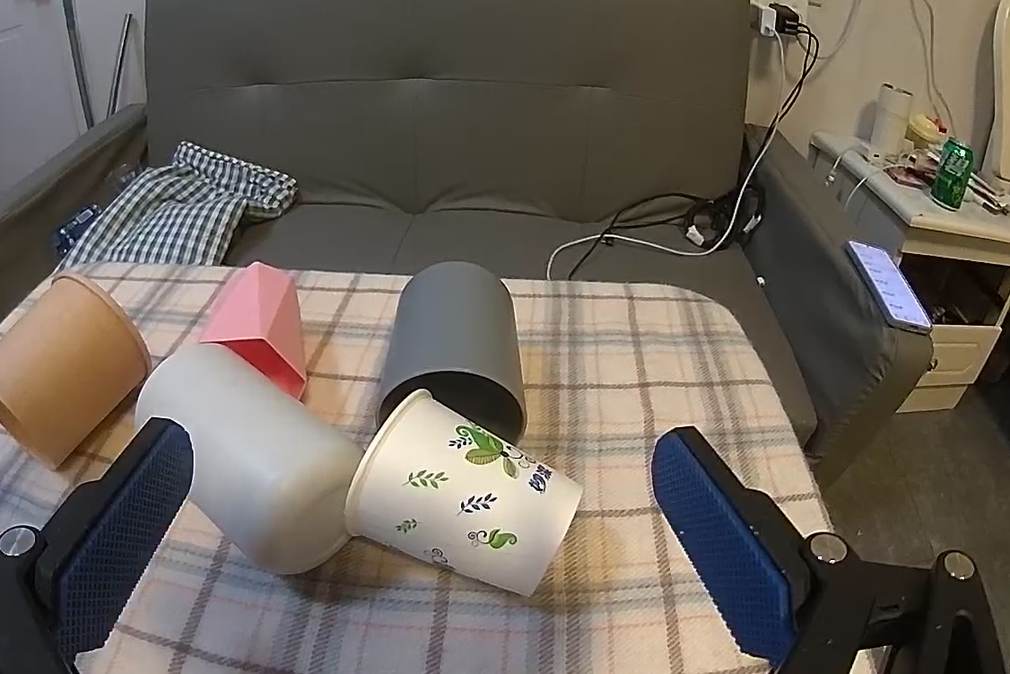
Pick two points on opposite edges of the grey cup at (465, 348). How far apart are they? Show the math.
True size ~ 6.3 cm
Endpoints: (391, 340), (518, 355)
Size in the image = sqrt((518 - 391)**2 + (355 - 340)**2) = 128 px
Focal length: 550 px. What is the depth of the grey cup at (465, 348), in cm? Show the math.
Distance from the camera = focal length * true size / size in the image = 550 * 6.3 / 128 = 27.1 cm
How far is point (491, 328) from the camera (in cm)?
26.6
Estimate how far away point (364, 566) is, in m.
0.219
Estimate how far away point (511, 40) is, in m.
0.846
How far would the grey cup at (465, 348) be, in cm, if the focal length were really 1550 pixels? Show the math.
Distance from the camera = focal length * true size / size in the image = 1550 * 6.3 / 128 = 76.3 cm
